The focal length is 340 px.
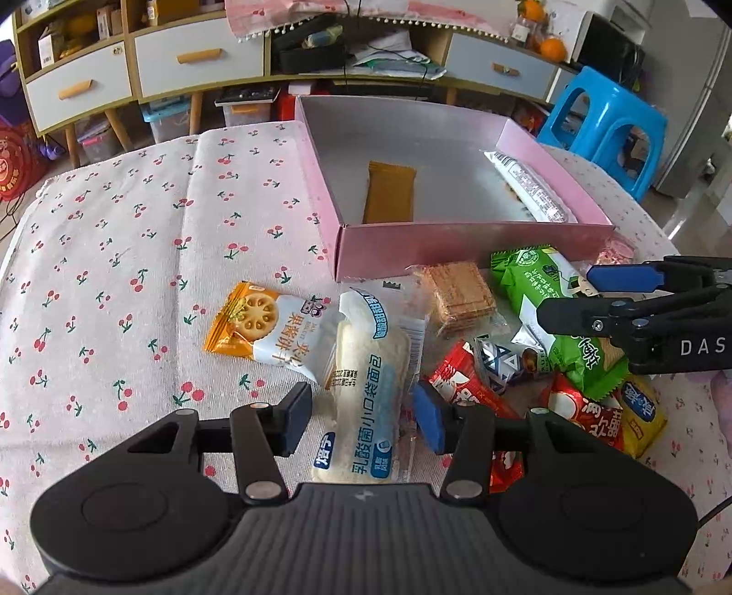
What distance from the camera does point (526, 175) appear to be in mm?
280

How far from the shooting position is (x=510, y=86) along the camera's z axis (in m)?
0.93

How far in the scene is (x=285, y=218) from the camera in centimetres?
23.2

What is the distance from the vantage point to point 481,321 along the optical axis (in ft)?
0.62

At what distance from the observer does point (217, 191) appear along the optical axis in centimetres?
24.3

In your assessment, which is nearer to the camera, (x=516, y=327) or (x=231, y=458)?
(x=231, y=458)

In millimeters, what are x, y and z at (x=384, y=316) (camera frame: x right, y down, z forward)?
(10, 2, 164)

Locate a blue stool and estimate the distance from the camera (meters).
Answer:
(608,123), 0.672 meters

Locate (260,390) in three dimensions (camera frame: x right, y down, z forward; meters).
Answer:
(-0.051, 0.039, 0.162)

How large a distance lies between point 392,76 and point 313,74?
0.753 ft

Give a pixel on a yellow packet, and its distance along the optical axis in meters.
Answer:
[643,417], 0.151 meters

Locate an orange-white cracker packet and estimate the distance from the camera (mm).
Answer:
(260,325), 168 mm

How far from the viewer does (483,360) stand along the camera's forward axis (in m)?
0.17

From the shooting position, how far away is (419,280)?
0.21 m

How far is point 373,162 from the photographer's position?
0.27 m

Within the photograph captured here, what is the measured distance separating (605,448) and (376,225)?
0.473 ft

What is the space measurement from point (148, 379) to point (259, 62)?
0.92 meters

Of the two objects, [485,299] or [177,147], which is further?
[177,147]

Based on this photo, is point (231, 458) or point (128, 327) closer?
point (231, 458)

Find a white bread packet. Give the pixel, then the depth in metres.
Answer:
[366, 389], 0.144 metres

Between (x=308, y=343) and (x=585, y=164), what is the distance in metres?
0.52
